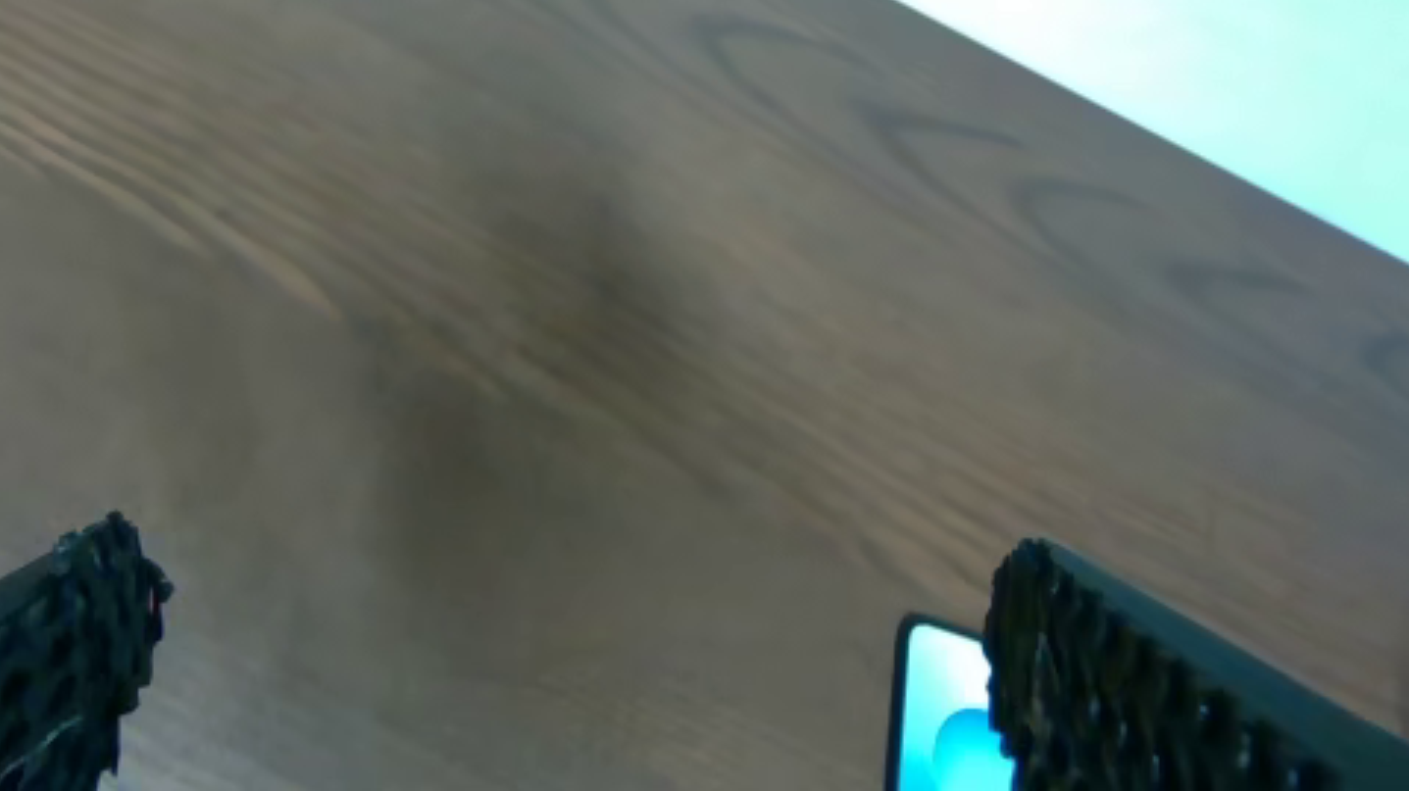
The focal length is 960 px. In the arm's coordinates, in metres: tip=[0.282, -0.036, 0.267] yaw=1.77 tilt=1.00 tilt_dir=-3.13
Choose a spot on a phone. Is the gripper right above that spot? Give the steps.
Phone: at (948, 748)
Spot straight below the gripper: (331, 742)
Gap right in the image ≈ 0.242 m
Gap up in the image ≈ 0.003 m
Image right, in the arm's axes = (cos(yaw), sin(yaw)) = (cos(1.77), sin(1.77)) = (-0.198, 0.980)
Image up, in the arm's axes = (-sin(yaw), cos(yaw)) = (-0.980, -0.198)
Move = gap right × image right + gap up × image up = 0.242 × (-0.198, 0.980) + 0.003 × (-0.980, -0.198) = (-0.051, 0.237) m
New position = tip + move = (0.282, -0.036) + (-0.051, 0.237) = (0.231, 0.201) m
Length of the move = √((-0.051)² + 0.237²) = 0.242 m
Lined up (within 0.02 m)? 0.242 ≥ 0.02, so no
